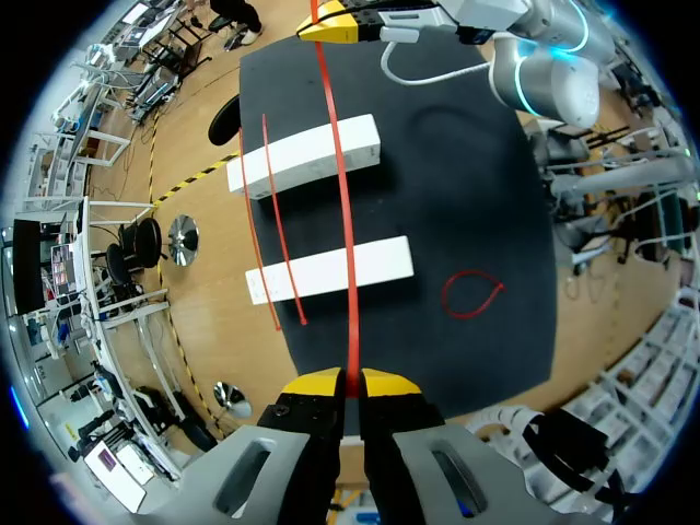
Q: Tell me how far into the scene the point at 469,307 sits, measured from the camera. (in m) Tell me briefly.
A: Approximately 0.5 m.
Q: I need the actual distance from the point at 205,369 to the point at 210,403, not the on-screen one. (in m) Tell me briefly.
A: Approximately 0.4 m.
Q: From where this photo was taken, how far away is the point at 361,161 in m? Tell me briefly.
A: 0.4 m from the camera.
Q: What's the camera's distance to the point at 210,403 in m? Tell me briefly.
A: Somewhere near 1.5 m.
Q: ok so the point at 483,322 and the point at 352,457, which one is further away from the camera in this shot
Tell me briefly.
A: The point at 352,457 sits farther back.
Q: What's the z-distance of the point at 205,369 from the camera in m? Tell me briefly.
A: 1.5 m or so.
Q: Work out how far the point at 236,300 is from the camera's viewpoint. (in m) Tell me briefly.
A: The depth is 1.4 m.
